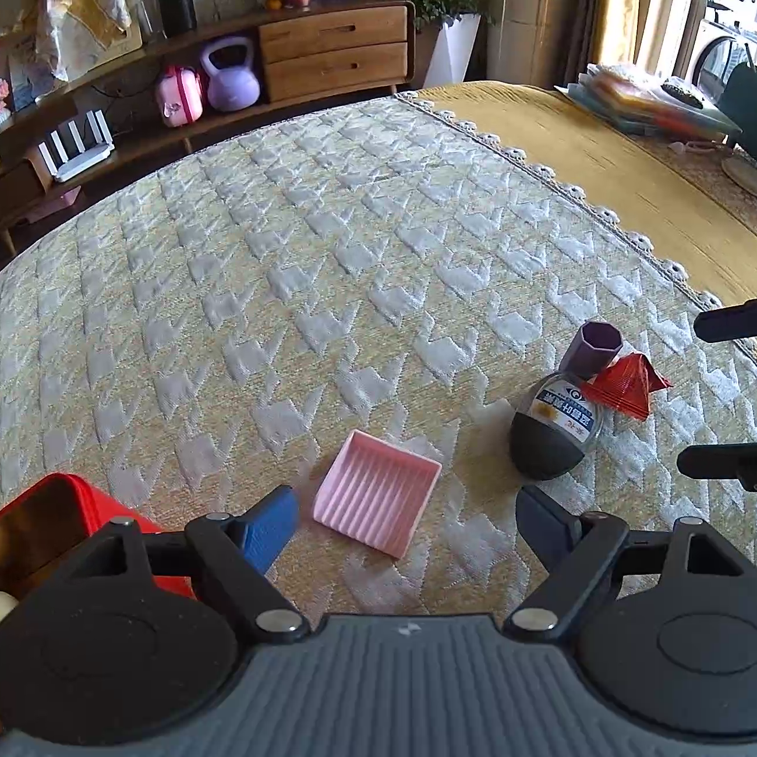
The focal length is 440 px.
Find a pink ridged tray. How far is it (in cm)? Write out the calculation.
Location: (376, 501)
Opposite edges: (328, 470), (422, 513)
Size in the image = sqrt((422 - 328)**2 + (513 - 470)**2) = 103 px
True size ~ 4.4 cm
Depth = focal length * true size / size in the image = 440 * 4.4 / 103 = 18.8 cm
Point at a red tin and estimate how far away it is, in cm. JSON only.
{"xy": [57, 524], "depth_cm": 13.1}
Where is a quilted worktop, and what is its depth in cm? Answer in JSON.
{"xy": [296, 280], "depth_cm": 25.1}
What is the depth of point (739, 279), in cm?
26.7
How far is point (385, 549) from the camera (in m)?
0.169
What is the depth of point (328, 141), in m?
0.352
